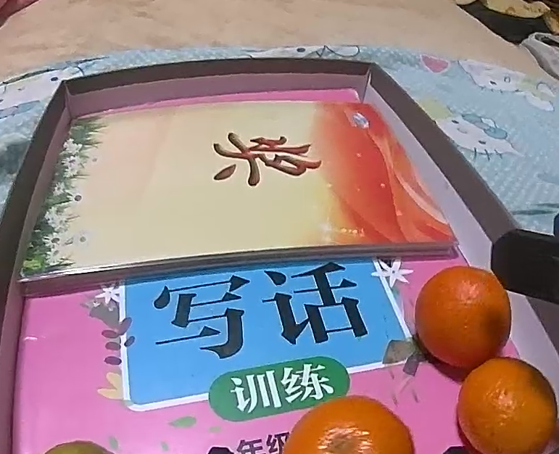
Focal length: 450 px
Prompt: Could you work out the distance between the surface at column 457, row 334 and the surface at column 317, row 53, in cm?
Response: 29.7

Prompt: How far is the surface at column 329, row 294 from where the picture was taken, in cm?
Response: 18.7

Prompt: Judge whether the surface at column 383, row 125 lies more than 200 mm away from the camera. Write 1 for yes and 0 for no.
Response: 1

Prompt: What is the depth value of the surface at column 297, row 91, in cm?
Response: 31.7

